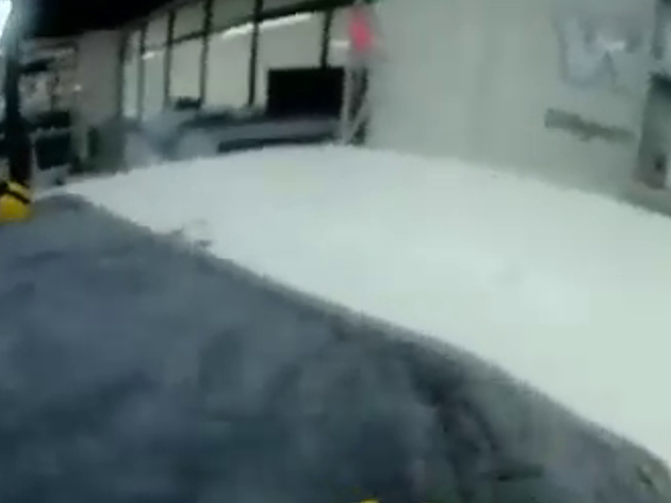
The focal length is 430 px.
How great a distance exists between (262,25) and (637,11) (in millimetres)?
3522

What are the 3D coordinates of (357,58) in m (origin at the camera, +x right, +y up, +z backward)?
(0.111, 1.232, -2.546)

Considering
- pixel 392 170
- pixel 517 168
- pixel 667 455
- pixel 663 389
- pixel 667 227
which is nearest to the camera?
pixel 667 455

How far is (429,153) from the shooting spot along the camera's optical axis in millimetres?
2646

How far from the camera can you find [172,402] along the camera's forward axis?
15.2 cm

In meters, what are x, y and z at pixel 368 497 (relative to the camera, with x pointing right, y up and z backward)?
(0.008, -0.069, -0.107)

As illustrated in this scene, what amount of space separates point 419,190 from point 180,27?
5.571 metres

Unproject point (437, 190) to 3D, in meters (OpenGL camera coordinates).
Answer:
(0.139, 0.086, -0.583)

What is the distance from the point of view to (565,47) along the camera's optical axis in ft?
6.580

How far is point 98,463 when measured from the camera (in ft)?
0.401

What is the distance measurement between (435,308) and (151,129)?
2.568 metres

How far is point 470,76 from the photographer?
2373 mm

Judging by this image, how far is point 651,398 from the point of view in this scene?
156 millimetres

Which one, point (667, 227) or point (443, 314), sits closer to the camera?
point (443, 314)

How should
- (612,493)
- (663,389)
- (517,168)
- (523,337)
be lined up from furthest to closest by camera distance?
1. (517,168)
2. (523,337)
3. (663,389)
4. (612,493)

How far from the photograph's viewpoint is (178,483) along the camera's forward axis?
4.28 inches

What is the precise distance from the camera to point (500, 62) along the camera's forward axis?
7.393ft

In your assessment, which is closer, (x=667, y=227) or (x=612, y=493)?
(x=612, y=493)

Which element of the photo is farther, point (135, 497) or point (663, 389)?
point (663, 389)

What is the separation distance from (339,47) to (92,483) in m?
3.995

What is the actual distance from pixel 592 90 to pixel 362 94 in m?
1.395

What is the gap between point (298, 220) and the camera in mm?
406

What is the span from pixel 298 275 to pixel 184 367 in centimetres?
12.5
